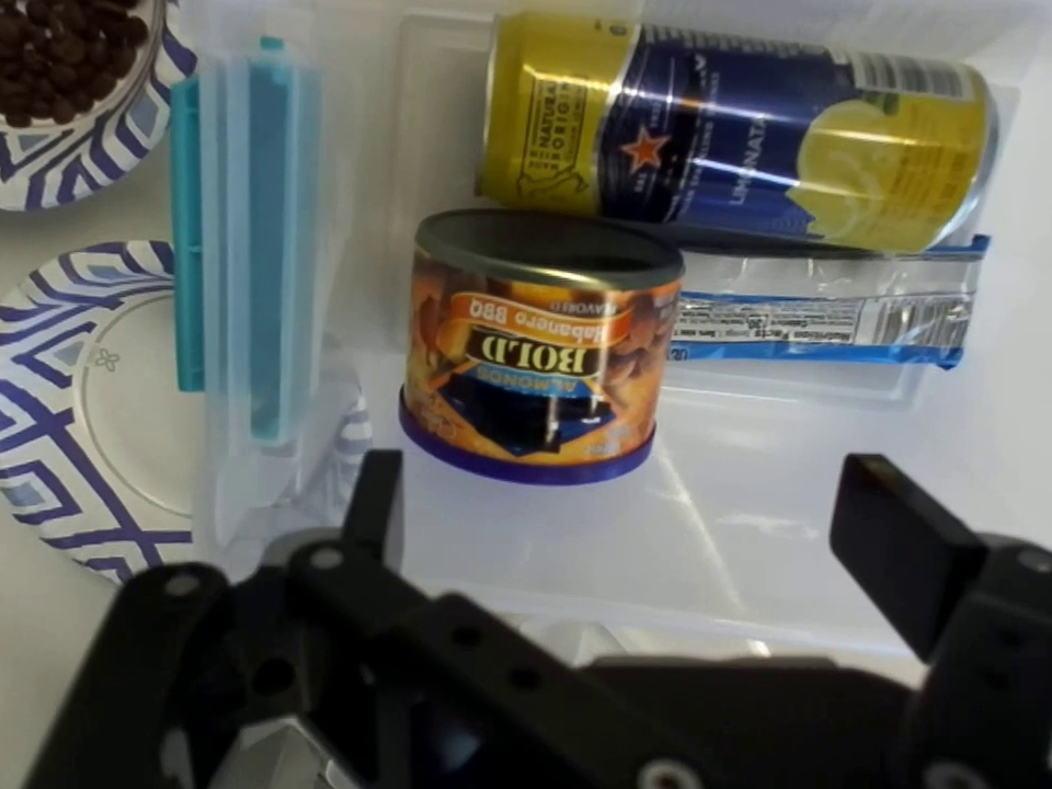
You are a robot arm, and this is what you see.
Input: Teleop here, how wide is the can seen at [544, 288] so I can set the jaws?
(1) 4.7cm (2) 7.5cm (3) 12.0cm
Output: 2
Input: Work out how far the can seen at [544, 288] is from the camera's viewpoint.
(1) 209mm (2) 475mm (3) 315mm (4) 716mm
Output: 1
